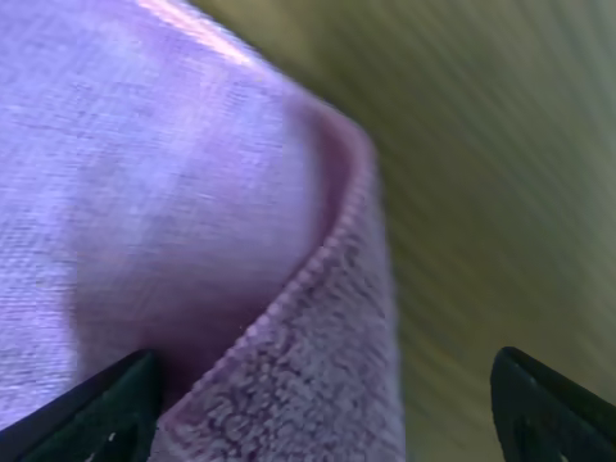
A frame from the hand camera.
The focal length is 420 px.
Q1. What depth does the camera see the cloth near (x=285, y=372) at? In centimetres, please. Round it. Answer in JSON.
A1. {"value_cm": 10}

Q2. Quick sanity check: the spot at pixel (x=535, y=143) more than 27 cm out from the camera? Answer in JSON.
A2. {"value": false}

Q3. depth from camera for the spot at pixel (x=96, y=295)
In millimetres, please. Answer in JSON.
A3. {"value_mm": 94}

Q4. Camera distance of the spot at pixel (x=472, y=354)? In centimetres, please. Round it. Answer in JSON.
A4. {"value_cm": 14}

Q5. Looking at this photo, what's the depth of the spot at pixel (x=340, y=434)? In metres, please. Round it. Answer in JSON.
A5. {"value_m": 0.11}

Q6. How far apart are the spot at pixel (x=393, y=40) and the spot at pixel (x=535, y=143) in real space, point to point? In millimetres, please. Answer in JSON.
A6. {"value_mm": 65}

